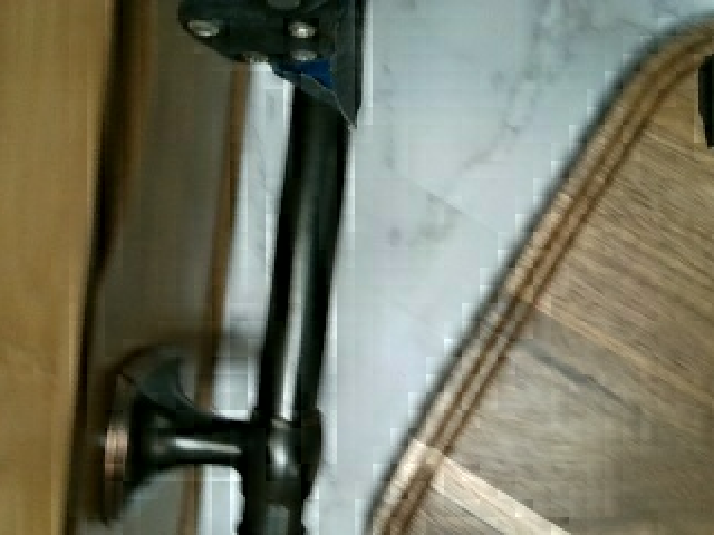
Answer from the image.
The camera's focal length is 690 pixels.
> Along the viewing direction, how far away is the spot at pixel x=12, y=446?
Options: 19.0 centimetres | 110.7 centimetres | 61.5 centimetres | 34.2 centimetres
19.0 centimetres
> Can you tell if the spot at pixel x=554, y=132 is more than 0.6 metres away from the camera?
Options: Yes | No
No
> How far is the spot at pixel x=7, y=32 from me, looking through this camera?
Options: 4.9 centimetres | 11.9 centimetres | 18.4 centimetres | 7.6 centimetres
18.4 centimetres
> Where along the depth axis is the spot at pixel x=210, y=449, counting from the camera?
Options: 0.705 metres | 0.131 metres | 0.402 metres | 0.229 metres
0.229 metres
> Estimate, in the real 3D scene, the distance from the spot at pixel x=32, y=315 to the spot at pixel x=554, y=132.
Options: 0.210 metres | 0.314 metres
0.210 metres
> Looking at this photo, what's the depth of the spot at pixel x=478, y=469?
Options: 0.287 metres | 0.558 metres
0.287 metres
